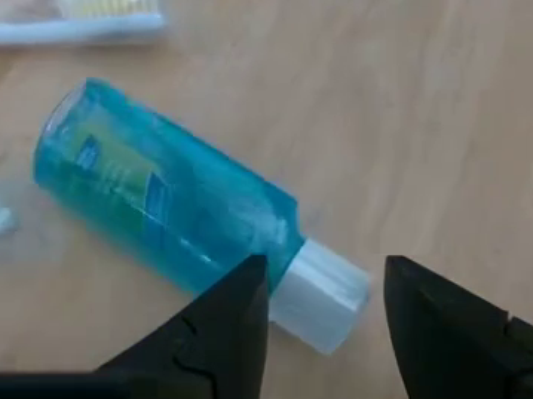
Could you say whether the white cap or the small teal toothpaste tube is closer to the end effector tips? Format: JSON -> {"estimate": "white cap"}
